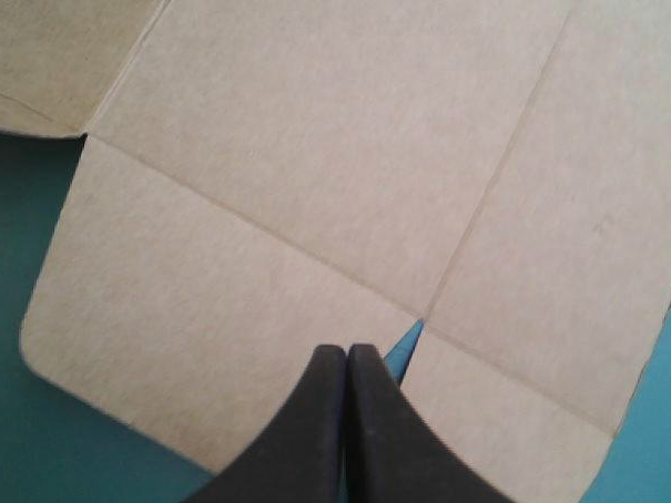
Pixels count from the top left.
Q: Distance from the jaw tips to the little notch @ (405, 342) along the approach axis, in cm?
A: approx. 11.8 cm
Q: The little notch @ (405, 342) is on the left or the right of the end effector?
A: right
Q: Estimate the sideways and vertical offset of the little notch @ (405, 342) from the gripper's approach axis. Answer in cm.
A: 2.9 cm to the right / 6.1 cm down
